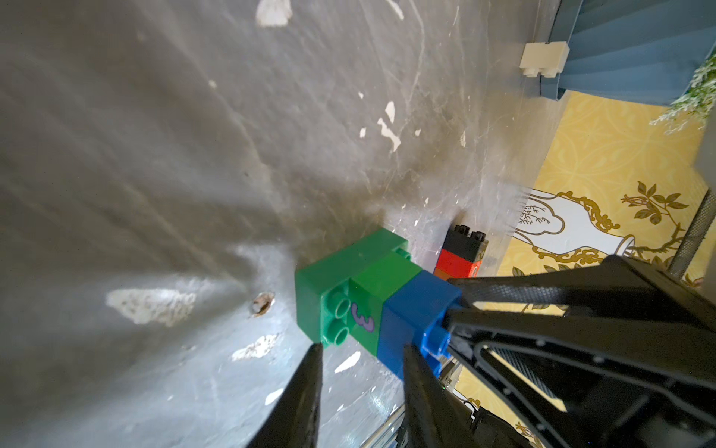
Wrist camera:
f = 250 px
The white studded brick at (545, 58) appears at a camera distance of 23.0cm.
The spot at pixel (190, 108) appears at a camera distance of 6.5cm.
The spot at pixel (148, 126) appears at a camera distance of 6.0cm.
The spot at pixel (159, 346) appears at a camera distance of 7.9cm.
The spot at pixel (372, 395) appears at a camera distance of 23.9cm.
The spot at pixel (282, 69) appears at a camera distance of 7.9cm.
